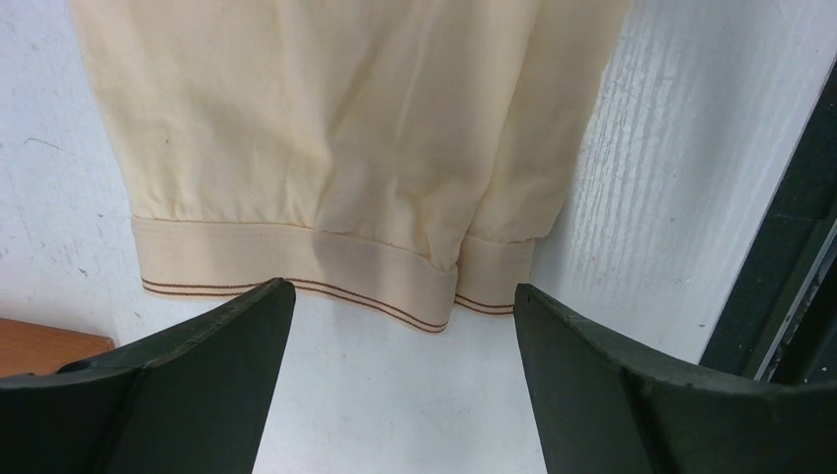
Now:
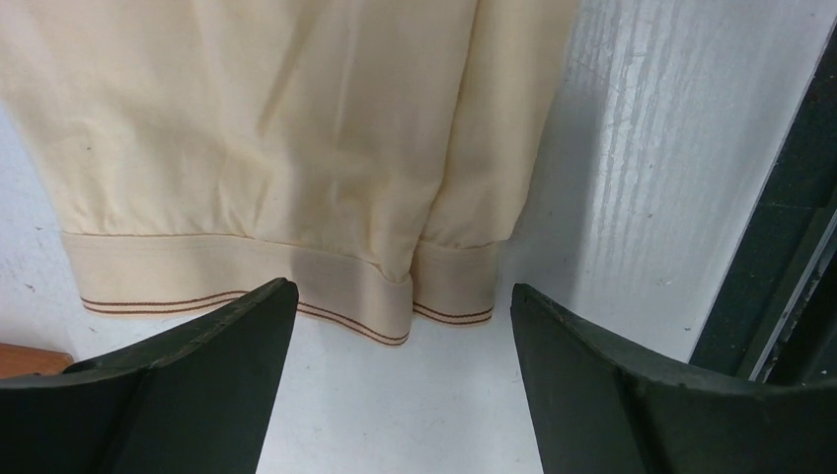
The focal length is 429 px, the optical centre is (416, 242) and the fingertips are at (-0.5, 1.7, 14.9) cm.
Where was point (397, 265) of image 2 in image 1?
[446, 256]
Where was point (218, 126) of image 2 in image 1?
[289, 126]
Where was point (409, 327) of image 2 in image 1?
[448, 316]
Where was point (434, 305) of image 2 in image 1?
[474, 296]
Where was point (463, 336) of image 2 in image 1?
[498, 326]
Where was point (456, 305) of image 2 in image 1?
[495, 296]
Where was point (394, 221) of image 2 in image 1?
[445, 217]
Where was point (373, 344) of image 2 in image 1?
[414, 331]
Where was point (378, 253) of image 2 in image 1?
[428, 245]
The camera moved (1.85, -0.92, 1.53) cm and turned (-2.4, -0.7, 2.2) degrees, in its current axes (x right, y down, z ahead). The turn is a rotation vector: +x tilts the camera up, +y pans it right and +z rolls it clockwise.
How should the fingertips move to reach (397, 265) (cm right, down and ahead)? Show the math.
Match in image 1: (446, 256)
Lens distortion: small
With the camera's turn undone = (446, 256) rotated by (2.4, 0.7, -2.2) degrees = (451, 237)
Disparity in x = 451 − 397 = 54 px
Pixels from centre = 451 − 416 = 35 px
Depth = (focal length × move right − pixels from centre × move ahead) / disparity = (429 × 1.85 − 35 × 1.53) / 54 = (793.65 − 53.55) / 54 = 740.1 / 54 = 13.7 cm
Right of the camera = (x − centre x) × depth / focal length = (397 − 416) × 13.7 / 429 = -0.6 cm
Down from the camera = (y − centre y) × depth / focal length = (265 − 242) × 13.7 / 429 = 0.7 cm
Offset = (right, down, depth) − fingertips = (-0.6, 0.7, 13.7) − (-0.5, 1.7, 14.9) = (-0.1, -1.0, -1.2) cm
Between the fingers? maybe
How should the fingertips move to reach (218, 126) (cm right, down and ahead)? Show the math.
Match in image 1: (289, 126)
Lens distortion: small
With the camera's turn undone = (289, 126) rotated by (2.4, 0.7, -2.2) degrees = (288, 112)
Disparity in x = 288 − 218 = 70 px
Pixels from centre = 288 − 416 = -128 px
Depth = (focal length × move right − pixels from centre × move ahead) / disparity = (429 × 1.85 − (-128) × 1.53) / 70 = (793.65 − (-195.84)) / 70 = 989.49 / 70 = 14.1 cm
Right of the camera = (x − centre x) × depth / focal length = (218 − 416) × 14.1 / 429 = -6.5 cm
Down from the camera = (y − centre y) × depth / focal length = (126 − 242) × 14.1 / 429 = -3.8 cm
Offset = (right, down, depth) − fingertips = (-6.5, -3.8, 14.1) − (-0.5, 1.7, 14.9) = (-6.0, -5.5, -0.8) cm
Between the fingers? no
